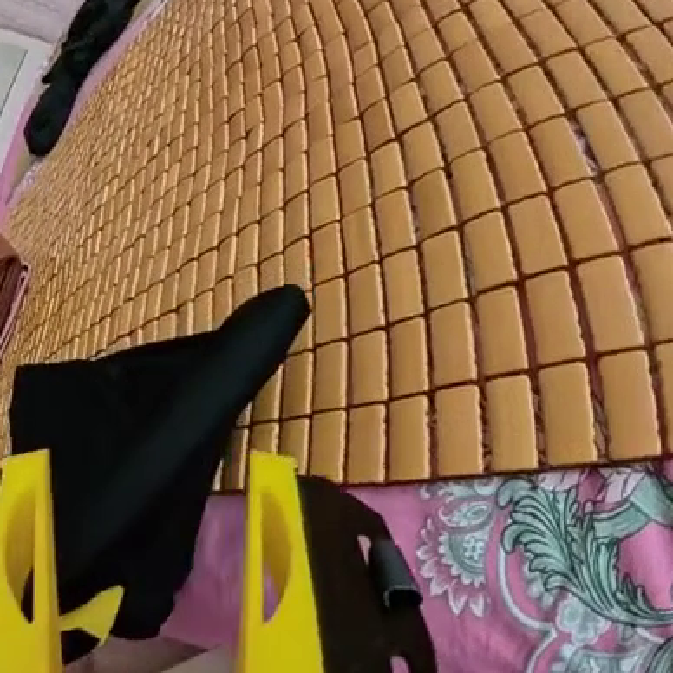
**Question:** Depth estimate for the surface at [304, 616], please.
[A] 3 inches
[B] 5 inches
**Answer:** A

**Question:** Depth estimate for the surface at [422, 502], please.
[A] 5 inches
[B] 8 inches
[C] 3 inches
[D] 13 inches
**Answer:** B

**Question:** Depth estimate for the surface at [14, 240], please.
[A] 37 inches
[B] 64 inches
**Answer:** A

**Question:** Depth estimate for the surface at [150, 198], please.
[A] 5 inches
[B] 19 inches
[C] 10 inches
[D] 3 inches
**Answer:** B

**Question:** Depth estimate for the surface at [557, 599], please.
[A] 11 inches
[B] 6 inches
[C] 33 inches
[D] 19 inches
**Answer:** B

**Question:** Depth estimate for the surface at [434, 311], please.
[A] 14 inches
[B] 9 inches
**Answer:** B

